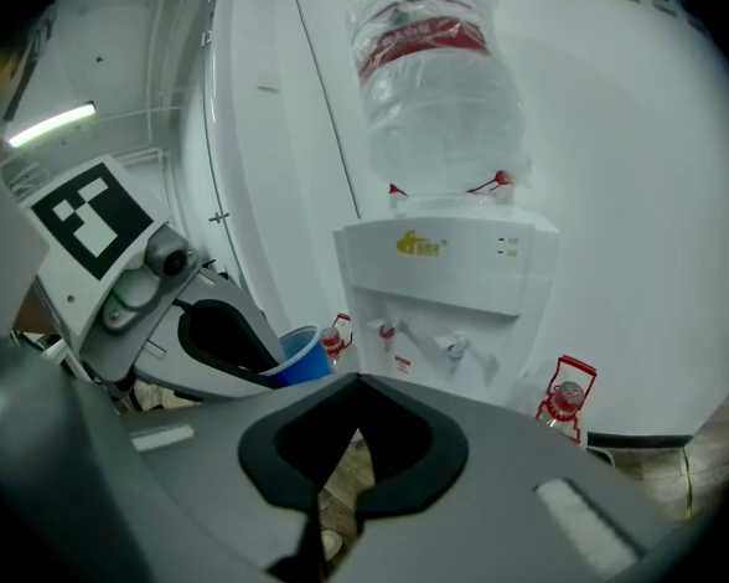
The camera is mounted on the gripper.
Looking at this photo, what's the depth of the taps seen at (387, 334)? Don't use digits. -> twenty-nine centimetres
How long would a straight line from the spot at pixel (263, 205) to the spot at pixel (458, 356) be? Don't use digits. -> seventy-two centimetres
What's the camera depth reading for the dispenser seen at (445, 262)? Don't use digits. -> twenty centimetres
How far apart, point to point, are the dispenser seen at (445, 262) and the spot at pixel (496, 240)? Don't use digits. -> six centimetres
